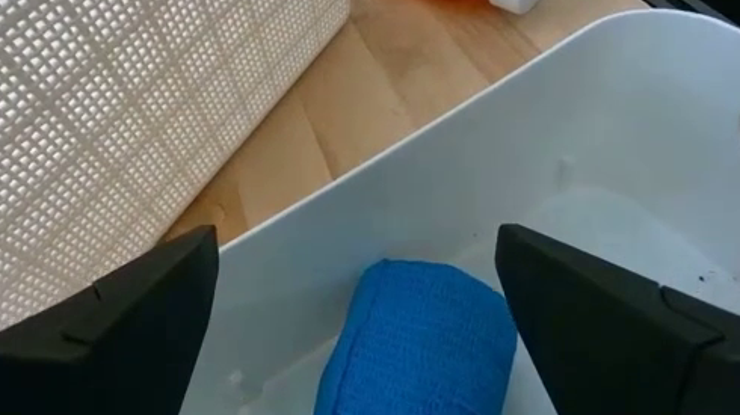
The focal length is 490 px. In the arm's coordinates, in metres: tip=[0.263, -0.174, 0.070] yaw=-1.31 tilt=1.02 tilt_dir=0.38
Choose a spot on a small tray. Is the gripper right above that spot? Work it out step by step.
Small tray: pixel (613, 168)
Spot straight below the gripper: (377, 311)
Gap right in the image ≈ 0.093 m
Gap up in the image ≈ 0.059 m
Image right, in the arm's axes = (cos(yaw), sin(yaw)) = (cos(-1.31), sin(-1.31)) = (0.258, -0.966)
Image up, in the arm's axes = (-sin(yaw), cos(yaw)) = (0.966, 0.258)
Move = gap right × image right + gap up × image up = 0.093 × (0.258, -0.966) + 0.059 × (0.966, 0.258) = (0.081, -0.075) m
New position = tip + move = (0.263, -0.174) + (0.081, -0.075) = (0.344, -0.249) m
Length of the move = √(0.081² + (-0.075)²) = 0.110 m
Lined up (within 0.02 m)? 0.110 ≥ 0.02, so no
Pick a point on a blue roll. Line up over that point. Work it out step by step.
Blue roll: pixel (416, 343)
Spot straight below the gripper: (377, 311)
Gap right in the image ≈ 0.010 m
Gap up in the image ≈ -0.011 m
Image right, in the arm's axes = (cos(yaw), sin(yaw)) = (cos(-1.31), sin(-1.31)) = (0.258, -0.966)
Image up, in the arm's axes = (-sin(yaw), cos(yaw)) = (0.966, 0.258)
Move = gap right × image right + gap up × image up = 0.010 × (0.258, -0.966) + (-0.011) × (0.966, 0.258) = (-0.008, -0.012) m
New position = tip + move = (0.263, -0.174) + (-0.008, -0.012) = (0.255, -0.186) m
Length of the move = √((-0.008)² + (-0.012)²) = 0.014 m
Lined up already (within 0.02 m)? 0.014 < 0.02, so yes
